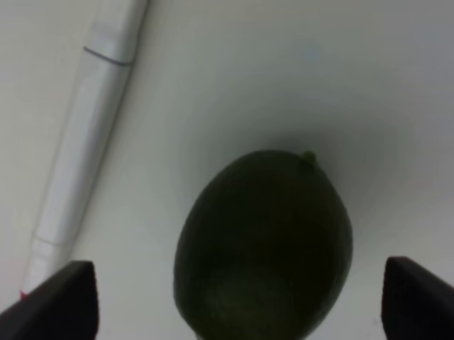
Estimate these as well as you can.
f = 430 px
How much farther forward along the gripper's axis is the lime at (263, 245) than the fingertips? 1.2 centimetres
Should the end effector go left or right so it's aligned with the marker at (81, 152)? left
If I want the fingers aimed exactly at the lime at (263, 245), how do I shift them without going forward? right by 0.7 centimetres, up by 0.4 centimetres
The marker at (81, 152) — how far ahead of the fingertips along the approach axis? 7.9 centimetres
